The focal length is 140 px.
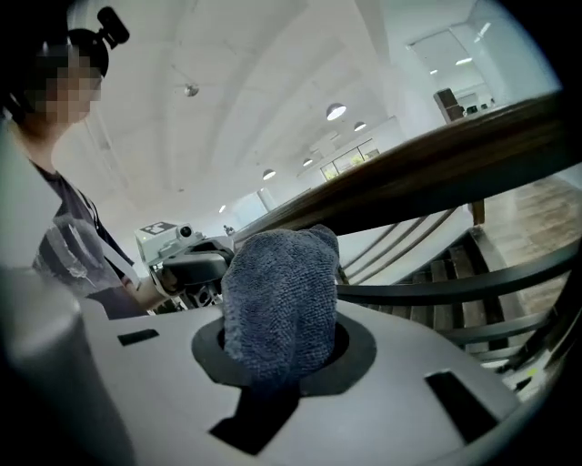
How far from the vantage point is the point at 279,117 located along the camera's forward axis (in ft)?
10.98

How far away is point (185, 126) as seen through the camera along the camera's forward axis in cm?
212.7

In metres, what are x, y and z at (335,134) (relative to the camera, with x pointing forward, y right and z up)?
(4.922, 1.893, 4.012)

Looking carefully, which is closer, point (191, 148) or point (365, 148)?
point (191, 148)

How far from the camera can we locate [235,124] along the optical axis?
9.485 feet

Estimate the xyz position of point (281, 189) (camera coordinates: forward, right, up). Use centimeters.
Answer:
(739.4, -46.8, 222.1)

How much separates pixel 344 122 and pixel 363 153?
199.2cm

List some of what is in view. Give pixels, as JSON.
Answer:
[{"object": "handrail", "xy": [436, 168]}, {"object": "bunched cloth", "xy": [277, 296]}]

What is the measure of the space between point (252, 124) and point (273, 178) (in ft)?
12.82

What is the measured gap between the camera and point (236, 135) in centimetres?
327.7

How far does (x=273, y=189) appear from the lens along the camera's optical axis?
7.03 metres

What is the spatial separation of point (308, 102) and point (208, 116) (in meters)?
2.73

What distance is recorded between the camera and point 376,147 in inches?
211.13

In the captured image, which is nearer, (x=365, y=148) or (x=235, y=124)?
(x=235, y=124)

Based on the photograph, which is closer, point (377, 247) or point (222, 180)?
point (377, 247)

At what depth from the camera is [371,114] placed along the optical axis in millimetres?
4172

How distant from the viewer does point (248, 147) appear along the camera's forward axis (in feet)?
13.28

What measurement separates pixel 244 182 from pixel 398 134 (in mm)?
7185
